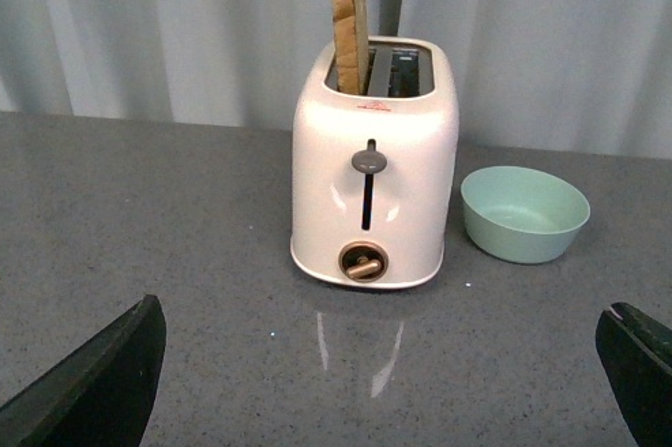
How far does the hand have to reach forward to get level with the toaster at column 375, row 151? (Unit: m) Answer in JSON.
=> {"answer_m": 0.262}
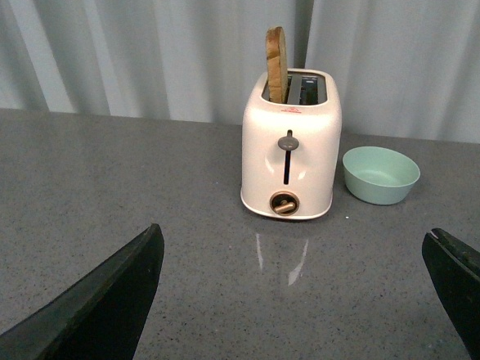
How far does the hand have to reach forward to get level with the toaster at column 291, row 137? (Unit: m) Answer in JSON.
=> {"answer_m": 0.262}
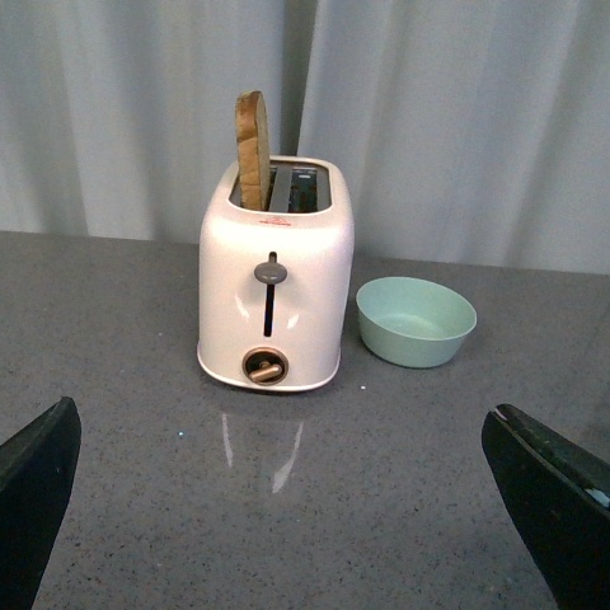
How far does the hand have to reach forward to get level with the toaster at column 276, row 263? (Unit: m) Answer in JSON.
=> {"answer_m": 0.265}
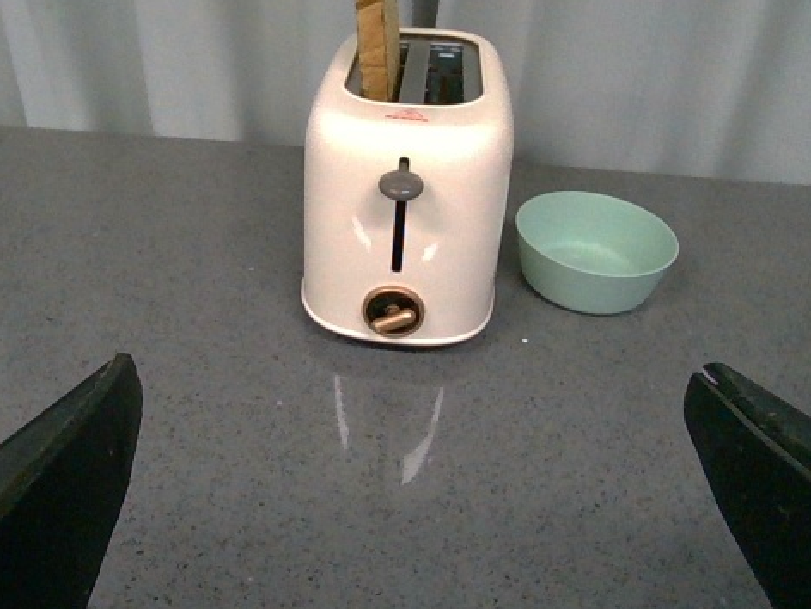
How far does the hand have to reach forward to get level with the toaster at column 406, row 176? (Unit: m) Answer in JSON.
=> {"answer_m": 0.259}
